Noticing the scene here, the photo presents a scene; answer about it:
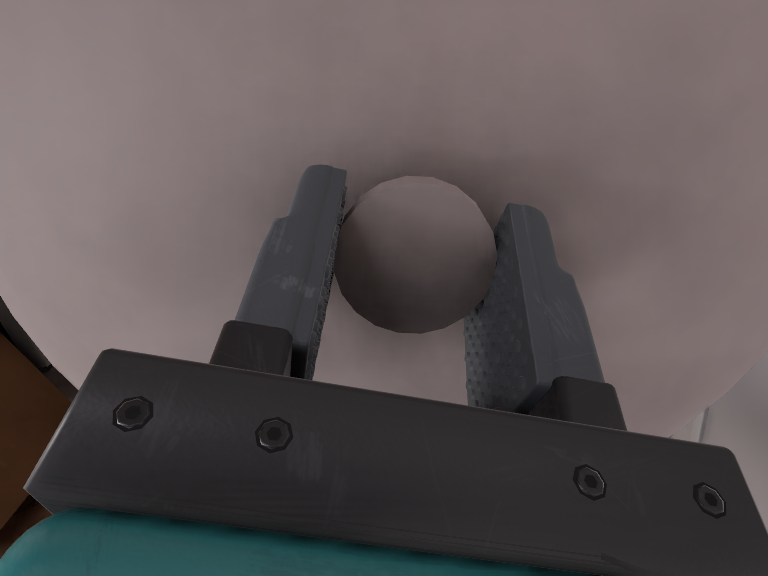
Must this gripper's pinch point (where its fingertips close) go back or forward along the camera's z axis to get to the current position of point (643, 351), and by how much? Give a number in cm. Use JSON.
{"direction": "forward", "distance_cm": 3.5}

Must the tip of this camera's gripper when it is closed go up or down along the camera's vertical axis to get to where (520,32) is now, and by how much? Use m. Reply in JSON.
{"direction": "up", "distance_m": 0.051}

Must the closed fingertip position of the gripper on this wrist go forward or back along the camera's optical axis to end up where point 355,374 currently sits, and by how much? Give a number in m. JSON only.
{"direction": "forward", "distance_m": 0.035}

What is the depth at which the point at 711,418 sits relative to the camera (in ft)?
2.897

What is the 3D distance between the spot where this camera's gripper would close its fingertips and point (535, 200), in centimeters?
3.9

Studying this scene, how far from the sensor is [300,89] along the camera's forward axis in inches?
4.93

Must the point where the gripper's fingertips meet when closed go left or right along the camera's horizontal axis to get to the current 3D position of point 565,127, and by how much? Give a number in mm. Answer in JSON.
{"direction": "right", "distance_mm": 42}

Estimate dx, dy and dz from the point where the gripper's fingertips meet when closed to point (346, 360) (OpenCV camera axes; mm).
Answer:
(-20, 38, 32)

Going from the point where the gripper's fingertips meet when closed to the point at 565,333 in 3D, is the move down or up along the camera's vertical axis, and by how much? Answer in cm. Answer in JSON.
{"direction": "down", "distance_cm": 2.2}

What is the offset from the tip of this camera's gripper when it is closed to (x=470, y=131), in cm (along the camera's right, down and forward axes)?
(1.6, -3.0, -0.1)

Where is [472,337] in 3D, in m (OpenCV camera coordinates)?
(0.024, 0.013, 0.128)

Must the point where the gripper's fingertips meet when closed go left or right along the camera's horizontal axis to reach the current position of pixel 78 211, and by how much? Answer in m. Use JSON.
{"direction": "left", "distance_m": 0.100}

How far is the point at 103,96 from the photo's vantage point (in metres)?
0.129

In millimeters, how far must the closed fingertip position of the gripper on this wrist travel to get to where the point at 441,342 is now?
44

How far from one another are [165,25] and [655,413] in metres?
0.206

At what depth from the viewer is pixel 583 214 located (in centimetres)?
14.0

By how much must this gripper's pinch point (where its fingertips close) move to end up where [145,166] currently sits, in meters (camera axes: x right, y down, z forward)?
(-0.076, -0.022, 0.005)

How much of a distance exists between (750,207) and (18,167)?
219mm

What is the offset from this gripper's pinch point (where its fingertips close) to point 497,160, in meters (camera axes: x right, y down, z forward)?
(0.024, -0.023, 0.002)

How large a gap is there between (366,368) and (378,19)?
10.5 cm
